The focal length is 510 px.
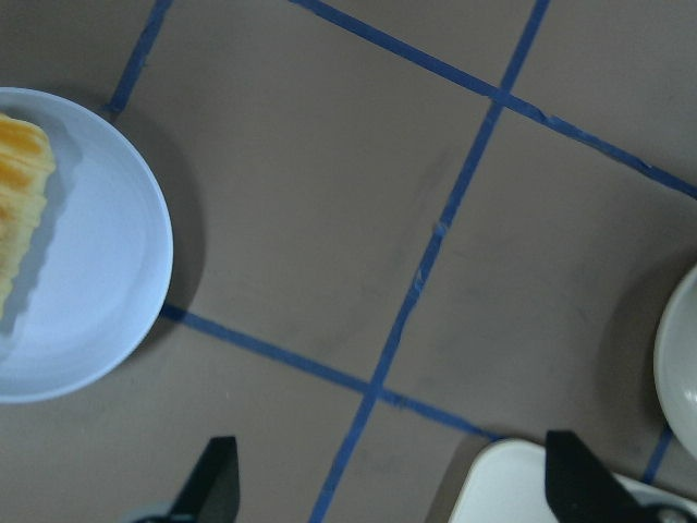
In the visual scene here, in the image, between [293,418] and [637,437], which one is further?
[637,437]

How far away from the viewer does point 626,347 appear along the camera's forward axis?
39.7 centimetres

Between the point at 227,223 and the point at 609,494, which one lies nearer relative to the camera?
the point at 609,494

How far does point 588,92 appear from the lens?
0.381 m

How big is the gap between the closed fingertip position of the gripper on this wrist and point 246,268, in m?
0.225

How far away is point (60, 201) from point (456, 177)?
27.8cm

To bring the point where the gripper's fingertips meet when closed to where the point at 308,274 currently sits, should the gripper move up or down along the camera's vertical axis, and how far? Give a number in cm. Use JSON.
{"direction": "up", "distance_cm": 4.9}

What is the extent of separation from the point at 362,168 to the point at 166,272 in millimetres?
153

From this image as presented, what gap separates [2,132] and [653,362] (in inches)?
19.20

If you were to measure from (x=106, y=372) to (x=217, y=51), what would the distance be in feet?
0.748

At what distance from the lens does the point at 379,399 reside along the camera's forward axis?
0.378m

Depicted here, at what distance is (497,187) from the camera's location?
1.238 ft

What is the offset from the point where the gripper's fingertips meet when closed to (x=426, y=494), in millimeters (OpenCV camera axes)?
(46, 120, 226)

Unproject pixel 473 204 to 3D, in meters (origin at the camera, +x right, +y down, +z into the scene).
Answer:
(0.091, -0.043, 0.376)

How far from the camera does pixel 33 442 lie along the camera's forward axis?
1.161 ft

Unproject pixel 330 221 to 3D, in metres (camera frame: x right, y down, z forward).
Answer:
(-0.015, -0.029, 0.366)

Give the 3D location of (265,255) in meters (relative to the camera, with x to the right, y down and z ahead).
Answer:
(-0.061, -0.004, 0.362)

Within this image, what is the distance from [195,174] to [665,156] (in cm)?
35.5

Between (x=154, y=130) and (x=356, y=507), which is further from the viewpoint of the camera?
(x=356, y=507)

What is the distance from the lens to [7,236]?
0.318 m

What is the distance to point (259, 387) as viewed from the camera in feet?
1.206

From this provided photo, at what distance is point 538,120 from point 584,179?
0.187 ft

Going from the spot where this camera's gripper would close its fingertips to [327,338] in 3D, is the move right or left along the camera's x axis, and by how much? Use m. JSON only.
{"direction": "left", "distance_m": 0.029}

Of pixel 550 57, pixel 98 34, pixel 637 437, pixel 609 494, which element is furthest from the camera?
pixel 637 437

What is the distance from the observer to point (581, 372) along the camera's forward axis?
0.394 metres

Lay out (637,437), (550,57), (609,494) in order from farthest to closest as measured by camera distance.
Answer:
(637,437) → (550,57) → (609,494)

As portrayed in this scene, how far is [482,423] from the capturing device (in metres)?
0.388
